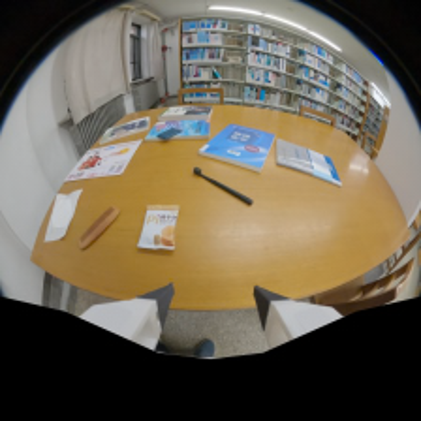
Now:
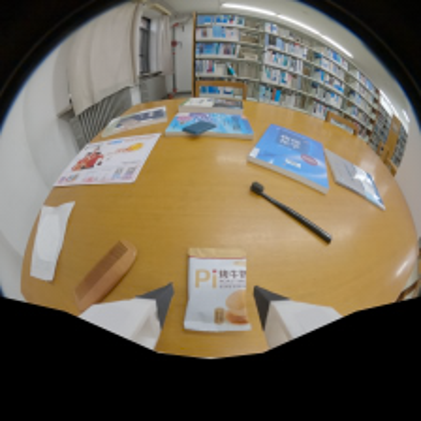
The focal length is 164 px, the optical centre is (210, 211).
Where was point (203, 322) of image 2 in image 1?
[148, 243]
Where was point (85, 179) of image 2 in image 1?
[89, 174]
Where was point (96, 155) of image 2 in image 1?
[96, 157]
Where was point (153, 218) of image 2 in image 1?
[130, 193]
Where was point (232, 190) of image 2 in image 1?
[181, 174]
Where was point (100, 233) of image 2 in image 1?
[99, 204]
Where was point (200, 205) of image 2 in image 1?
[159, 184]
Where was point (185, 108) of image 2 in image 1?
[163, 117]
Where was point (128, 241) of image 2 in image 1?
[115, 206]
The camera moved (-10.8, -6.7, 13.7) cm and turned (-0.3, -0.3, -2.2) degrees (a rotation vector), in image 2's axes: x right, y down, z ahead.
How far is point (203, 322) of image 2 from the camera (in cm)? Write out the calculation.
In image 1: (148, 243)
Lens distortion: too large to triangulate
Estimated depth ≈ 15.0 cm
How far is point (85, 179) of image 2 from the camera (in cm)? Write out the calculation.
In image 1: (89, 174)
Lens distortion: too large to triangulate
Estimated depth ≈ 30.3 cm
